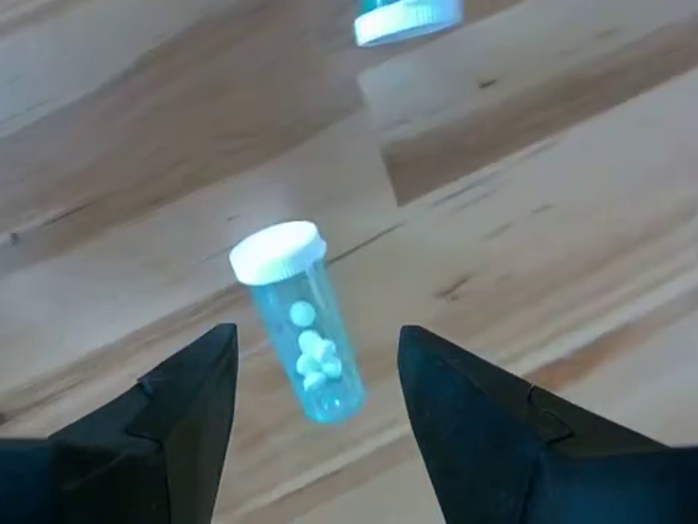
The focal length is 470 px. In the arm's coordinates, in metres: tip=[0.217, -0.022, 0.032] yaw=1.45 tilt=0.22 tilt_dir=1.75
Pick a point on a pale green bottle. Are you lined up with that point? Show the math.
Pale green bottle: at (303, 328)
Spot straight below the gripper: (288, 290)
Offset right in the image ≈ 0.005 m
Offset up in the image ≈ -0.014 m
Image right, in the arm's axes = (cos(yaw), sin(yaw)) = (cos(1.45), sin(1.45)) = (0.121, 0.993)
Image up, in the arm's axes = (-sin(yaw), cos(yaw)) = (-0.993, 0.121)
Move = offset right * image right + offset up * image up = 0.005 * (0.121, 0.993) + (-0.014) * (-0.993, 0.121) = (0.015, 0.003) m
New position = tip + move = (0.217, -0.022) + (0.015, 0.003) = (0.232, -0.019) m
Distance to move = sqrt(0.015^2 + 0.003^2) = 0.015 m
Lined up (within 0.02 m)? 0.015 < 0.02, so yes
